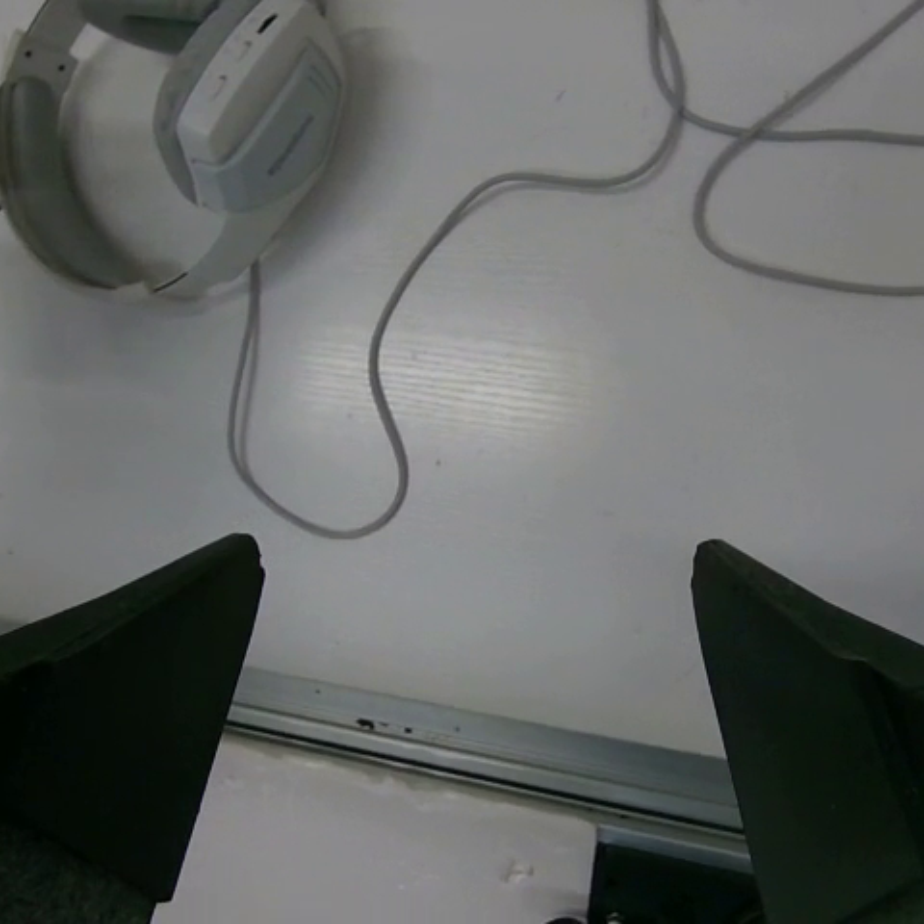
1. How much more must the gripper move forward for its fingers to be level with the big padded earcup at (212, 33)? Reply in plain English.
Along the tool axis, the big padded earcup at (212, 33) sits beyond the tool tip by 30.8 cm.
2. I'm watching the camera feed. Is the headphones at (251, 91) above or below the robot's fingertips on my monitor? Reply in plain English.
In the 2D image, the headphones at (251, 91) is above the robot's fingertips.
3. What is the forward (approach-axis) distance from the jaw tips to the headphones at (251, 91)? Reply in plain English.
Moving straight along its axis, the tool tip reaches the level of the headphones at (251, 91) after 28.5 cm.
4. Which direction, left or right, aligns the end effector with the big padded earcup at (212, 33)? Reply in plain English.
Measured against the claw, the big padded earcup at (212, 33) lies left.
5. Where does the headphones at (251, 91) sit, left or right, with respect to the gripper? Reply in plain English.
With respect to the fingers, the headphones at (251, 91) is located on the left.
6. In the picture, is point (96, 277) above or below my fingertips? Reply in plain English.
In the picture, point (96, 277) is above the fingertips.
